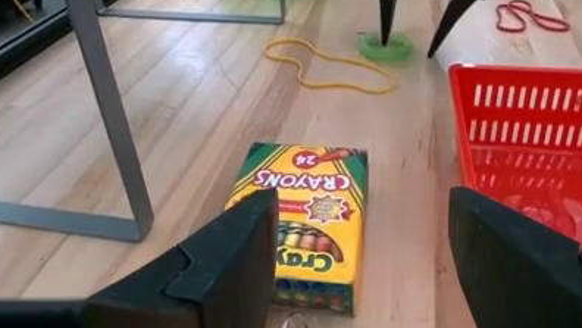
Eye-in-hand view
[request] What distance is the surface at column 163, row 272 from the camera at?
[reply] ~7.0 cm
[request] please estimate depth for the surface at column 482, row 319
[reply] ~8.9 cm
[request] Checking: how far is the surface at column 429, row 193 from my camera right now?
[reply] ~29.3 cm
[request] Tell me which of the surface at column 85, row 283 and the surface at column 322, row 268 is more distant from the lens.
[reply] the surface at column 85, row 283
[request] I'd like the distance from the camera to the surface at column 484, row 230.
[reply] ~8.6 cm
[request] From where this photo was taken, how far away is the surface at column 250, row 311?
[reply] ~8.5 cm
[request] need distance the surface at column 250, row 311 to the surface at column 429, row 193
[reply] ~22.9 cm
